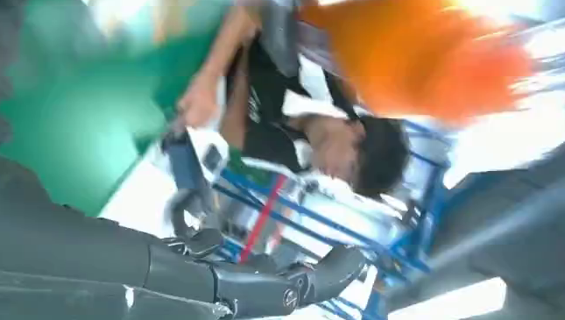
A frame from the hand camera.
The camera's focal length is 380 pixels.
Query: Camera distance of the surface at (183, 140), in meters?
Result: 0.985 m
Query: How far are the surface at (174, 90) and the surface at (157, 116) from each other, in meters?
Result: 0.077 m
Query: What depth would a depth sensor at the camera report for the surface at (157, 116), in meters?
Result: 0.862 m
Query: Please verify whether the lens is less than 0.7 m from the surface at (234, 26).
Result: no
Query: The surface at (173, 226) vs the surface at (196, 81): is the first one nearer the camera?
Result: no
Query: From this vantage point, how far off is the surface at (168, 142), in meters?
Result: 0.955 m
